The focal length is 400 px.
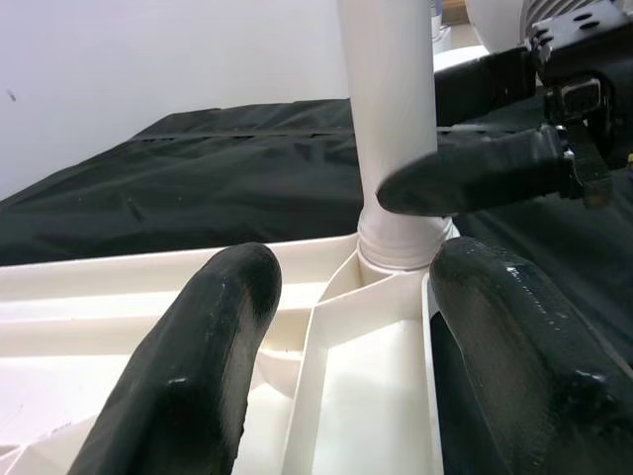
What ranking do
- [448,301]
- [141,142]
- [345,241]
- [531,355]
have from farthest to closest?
[141,142]
[345,241]
[448,301]
[531,355]

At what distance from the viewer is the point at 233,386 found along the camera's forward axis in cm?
6.6

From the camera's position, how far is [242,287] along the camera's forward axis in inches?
3.02

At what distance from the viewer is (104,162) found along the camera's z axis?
0.421m

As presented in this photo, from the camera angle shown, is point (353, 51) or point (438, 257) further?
point (353, 51)

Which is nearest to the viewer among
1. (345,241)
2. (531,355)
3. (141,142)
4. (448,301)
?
(531,355)

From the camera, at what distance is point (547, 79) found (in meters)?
0.139

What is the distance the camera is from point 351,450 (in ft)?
0.468

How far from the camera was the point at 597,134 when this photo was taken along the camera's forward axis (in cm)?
14.0

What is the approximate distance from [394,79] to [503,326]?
3.98 inches

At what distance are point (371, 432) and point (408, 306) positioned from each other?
0.055 m

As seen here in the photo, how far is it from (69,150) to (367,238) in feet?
1.477

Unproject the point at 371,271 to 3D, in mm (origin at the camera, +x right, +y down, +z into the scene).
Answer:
(24, 16, 187)

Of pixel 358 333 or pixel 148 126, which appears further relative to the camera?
pixel 148 126

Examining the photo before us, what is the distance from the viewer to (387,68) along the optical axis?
5.44 inches

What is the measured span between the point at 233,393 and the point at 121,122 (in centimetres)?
54.9

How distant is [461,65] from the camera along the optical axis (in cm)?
18.8

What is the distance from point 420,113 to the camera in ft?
0.486

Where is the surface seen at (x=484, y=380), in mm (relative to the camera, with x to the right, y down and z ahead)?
(30, 26, 74)

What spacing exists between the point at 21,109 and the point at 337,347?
0.454 meters

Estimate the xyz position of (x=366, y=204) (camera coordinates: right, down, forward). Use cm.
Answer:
(2.0, -1.4, 17.5)

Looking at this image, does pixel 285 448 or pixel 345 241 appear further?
pixel 345 241
